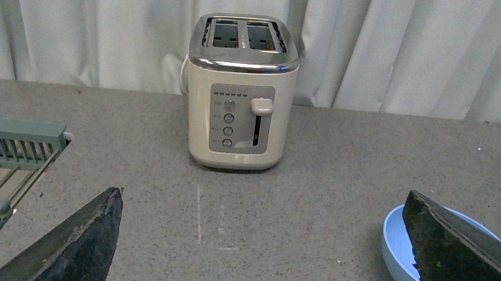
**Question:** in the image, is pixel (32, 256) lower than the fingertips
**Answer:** Yep.

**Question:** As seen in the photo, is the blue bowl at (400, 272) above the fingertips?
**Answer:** Nope.

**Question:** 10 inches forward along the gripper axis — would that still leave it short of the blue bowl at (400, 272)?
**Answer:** nope

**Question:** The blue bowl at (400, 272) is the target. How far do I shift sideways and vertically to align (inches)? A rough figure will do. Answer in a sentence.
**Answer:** Centering the claw on the blue bowl at (400, 272) means moving it 6 inches to the right and 9 inches down.

